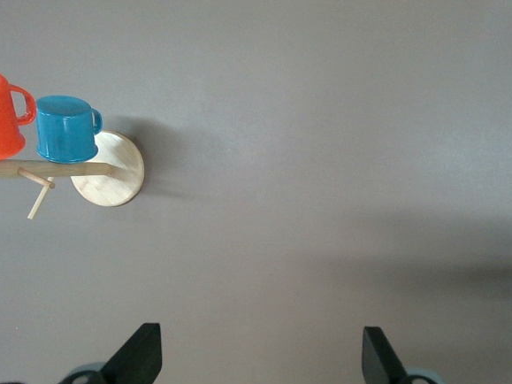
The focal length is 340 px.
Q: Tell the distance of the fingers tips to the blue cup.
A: About 42.8cm.
